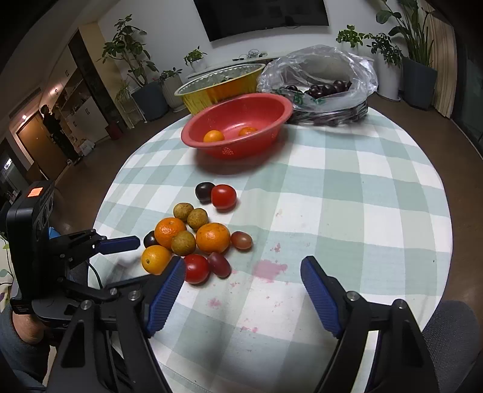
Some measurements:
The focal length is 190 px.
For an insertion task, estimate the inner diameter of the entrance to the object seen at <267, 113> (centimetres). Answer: Approx. 18.1 cm
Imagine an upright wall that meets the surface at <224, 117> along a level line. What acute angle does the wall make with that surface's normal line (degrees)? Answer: Approx. 65°
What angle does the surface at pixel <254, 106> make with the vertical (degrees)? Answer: Approx. 23°
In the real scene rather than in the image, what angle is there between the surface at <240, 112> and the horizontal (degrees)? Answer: Approx. 62°
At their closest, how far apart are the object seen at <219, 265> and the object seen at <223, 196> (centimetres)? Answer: Approx. 6.3 cm
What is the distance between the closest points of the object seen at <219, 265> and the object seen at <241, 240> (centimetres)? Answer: Approx. 1.7 cm
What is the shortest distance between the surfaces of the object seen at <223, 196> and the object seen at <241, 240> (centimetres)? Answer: Approx. 4.3 cm
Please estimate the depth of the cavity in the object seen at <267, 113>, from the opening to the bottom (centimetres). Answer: Approx. 5.5 cm
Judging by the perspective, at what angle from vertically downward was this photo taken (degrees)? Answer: Approx. 44°
